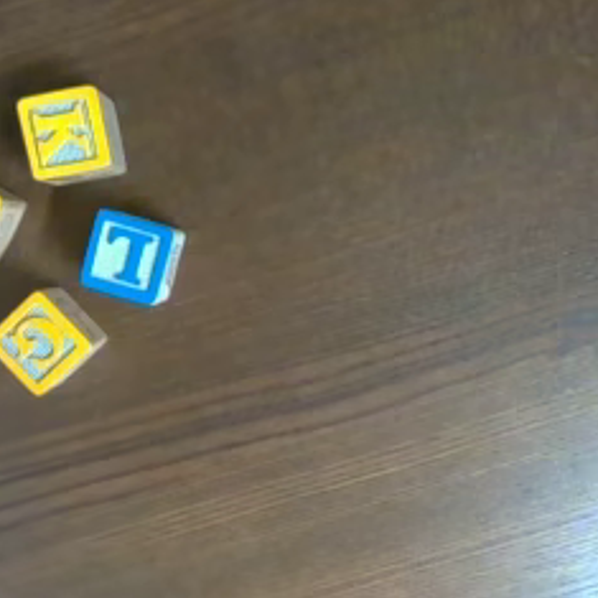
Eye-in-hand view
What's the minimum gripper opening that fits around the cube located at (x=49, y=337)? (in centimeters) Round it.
approx. 3cm
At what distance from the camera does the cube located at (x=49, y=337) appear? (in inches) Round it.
approx. 12in
